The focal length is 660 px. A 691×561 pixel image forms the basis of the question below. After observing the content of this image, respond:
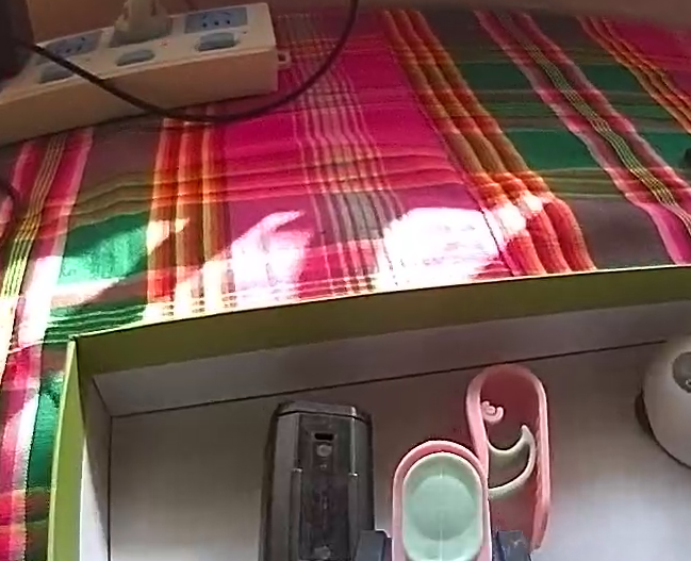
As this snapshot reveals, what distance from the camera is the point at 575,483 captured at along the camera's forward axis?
163 millimetres

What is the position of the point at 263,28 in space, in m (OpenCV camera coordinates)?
(-0.046, -0.133, 0.327)

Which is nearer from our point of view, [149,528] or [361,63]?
[149,528]

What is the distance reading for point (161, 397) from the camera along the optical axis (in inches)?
6.93

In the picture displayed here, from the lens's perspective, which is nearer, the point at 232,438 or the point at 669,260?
the point at 232,438

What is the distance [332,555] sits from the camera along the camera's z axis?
0.128m

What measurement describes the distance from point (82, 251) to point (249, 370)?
0.338ft

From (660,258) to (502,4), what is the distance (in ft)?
0.891

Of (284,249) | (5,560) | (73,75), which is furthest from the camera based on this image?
(73,75)

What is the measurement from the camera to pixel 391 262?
229 mm

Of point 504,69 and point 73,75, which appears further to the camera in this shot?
point 504,69

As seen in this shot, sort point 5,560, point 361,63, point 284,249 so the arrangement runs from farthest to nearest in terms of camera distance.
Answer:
point 361,63 → point 284,249 → point 5,560

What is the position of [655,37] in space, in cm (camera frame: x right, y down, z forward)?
(21.6, -18.5, 41.8)

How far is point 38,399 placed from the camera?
187 mm

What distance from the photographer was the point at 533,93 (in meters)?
0.333

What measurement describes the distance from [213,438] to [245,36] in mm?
221

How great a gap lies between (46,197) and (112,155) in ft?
0.118

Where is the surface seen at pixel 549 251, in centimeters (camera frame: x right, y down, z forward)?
(7.5, -1.2, 23.4)

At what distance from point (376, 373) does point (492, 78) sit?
0.222 metres

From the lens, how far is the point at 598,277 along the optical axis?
0.173m

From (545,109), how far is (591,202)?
0.286 feet

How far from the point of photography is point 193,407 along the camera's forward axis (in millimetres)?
181

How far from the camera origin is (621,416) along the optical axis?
178 mm
